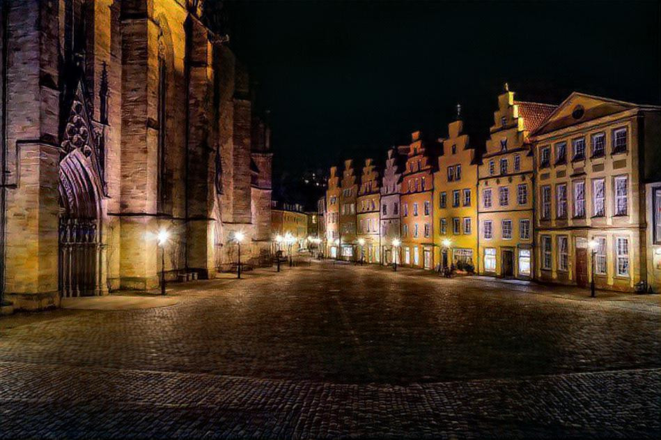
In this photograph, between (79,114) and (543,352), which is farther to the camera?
(79,114)

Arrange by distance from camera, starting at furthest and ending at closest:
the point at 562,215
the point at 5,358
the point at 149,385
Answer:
the point at 562,215 > the point at 5,358 > the point at 149,385

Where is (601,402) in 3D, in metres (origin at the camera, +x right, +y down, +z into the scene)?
(4.74, 3.19, 8.73)

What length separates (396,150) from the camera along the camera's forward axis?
180 ft

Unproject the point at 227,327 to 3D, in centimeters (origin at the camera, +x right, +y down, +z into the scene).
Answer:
(-328, 341, 1589)

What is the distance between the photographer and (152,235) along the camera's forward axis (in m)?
26.9

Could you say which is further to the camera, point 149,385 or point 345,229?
point 345,229

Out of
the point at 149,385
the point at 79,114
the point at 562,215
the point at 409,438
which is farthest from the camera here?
the point at 562,215

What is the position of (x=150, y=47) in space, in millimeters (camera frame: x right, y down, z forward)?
(-9745, -9331, 26969)

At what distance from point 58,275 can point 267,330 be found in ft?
42.3

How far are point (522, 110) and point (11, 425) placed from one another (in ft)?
121

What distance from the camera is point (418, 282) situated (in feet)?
111

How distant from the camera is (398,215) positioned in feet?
175

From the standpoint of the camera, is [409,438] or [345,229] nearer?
[409,438]

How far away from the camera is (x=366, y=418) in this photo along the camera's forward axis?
7902mm

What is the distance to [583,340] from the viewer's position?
46.2 feet

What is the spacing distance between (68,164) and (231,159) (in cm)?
2127

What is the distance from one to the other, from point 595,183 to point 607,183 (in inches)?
35.0

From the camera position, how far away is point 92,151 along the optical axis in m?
24.1

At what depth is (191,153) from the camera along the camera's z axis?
34812 millimetres

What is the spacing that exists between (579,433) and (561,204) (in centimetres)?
2748

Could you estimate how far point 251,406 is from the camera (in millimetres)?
8492

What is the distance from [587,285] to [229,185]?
28683 millimetres
